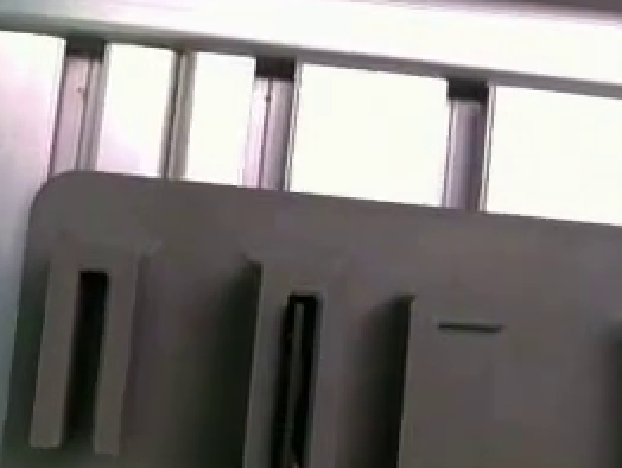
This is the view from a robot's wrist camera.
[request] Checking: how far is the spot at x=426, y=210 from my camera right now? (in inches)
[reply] About 7.5 in.
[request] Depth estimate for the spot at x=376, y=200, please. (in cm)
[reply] 18.9 cm.
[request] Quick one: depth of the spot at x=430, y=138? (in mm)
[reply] Estimated at 197 mm.
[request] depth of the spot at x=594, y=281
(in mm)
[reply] Depth: 195 mm.
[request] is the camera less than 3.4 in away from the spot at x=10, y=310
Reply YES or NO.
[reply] NO
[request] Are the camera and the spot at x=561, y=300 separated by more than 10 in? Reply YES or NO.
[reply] NO
